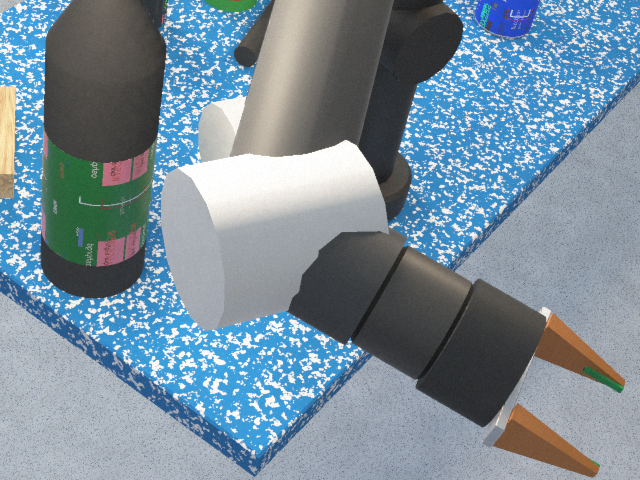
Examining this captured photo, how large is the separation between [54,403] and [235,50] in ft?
2.684

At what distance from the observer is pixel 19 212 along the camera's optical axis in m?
1.130

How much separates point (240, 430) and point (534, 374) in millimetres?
1205

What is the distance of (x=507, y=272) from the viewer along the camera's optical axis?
229.3 cm

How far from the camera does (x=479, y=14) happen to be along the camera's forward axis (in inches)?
56.81

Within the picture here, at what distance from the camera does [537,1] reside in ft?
4.653

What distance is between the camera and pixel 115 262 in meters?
1.052

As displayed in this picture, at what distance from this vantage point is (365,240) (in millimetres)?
722

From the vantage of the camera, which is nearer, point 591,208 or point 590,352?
point 590,352

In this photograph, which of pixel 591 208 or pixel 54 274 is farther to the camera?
pixel 591 208

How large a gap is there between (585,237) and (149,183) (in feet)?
4.953

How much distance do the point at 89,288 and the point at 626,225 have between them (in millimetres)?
1576

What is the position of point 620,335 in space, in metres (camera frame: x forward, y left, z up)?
(2.232, -0.523, -0.166)

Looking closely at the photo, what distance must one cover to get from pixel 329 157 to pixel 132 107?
0.827ft

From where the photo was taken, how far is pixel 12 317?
2.032 meters

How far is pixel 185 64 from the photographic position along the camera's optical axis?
1314 millimetres

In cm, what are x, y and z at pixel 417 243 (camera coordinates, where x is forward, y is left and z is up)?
(118.9, -9.0, -0.3)

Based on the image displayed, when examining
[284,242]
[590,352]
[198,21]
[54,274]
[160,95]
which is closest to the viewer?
[284,242]

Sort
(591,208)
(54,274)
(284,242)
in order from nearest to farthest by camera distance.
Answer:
(284,242)
(54,274)
(591,208)

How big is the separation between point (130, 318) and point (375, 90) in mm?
285

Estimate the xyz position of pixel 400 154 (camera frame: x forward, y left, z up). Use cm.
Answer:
(121.9, -7.7, 8.1)

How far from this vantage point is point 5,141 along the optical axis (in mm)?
1147
